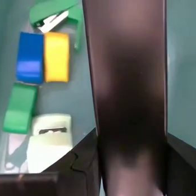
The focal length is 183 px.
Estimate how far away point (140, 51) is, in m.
0.07
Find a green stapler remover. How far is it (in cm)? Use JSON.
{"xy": [56, 16], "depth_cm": 15.6}
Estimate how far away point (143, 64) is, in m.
0.07
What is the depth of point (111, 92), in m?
0.07
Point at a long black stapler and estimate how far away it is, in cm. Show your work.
Position in the image: (127, 84)
Edge pixels: (93, 101), (166, 100)
Size in the image = sqrt((166 - 93)^2 + (101 - 100)^2) = 73 px
Real size: about 2.9 cm
Distance = focal length * real size / size in the image = 183 * 2.9 / 73 = 7.3 cm
